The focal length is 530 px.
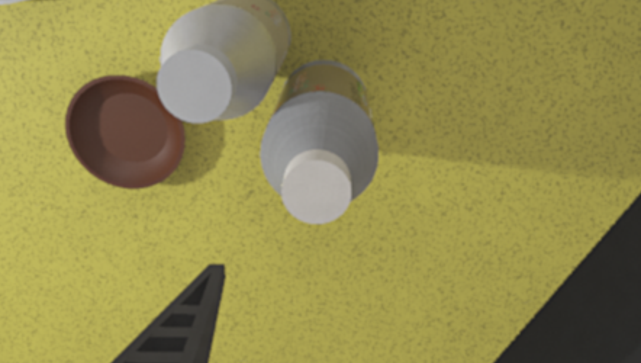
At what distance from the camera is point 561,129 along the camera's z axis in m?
0.36

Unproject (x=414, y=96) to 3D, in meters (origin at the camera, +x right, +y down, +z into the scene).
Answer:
(0.063, -0.058, 0.358)

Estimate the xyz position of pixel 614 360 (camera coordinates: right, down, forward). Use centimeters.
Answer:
(30.7, 18.6, 56.7)

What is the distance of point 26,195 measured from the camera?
15.61 inches

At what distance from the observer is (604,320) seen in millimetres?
604

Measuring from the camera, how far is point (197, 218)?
1.312 ft

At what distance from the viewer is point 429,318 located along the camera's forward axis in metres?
0.43

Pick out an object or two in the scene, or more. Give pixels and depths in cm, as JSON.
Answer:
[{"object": "bowl", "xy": [123, 132], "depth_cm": 37.0}, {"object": "bottle", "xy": [321, 141], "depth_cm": 24.3}]

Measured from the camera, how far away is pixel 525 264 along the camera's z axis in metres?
0.41

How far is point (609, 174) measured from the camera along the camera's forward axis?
0.38 m

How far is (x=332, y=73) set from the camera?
31.4 centimetres
